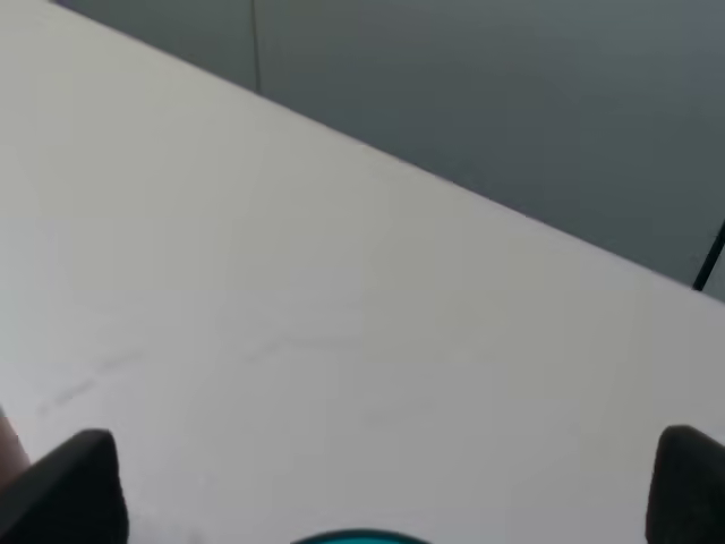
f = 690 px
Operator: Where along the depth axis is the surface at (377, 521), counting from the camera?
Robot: 8.7 inches.
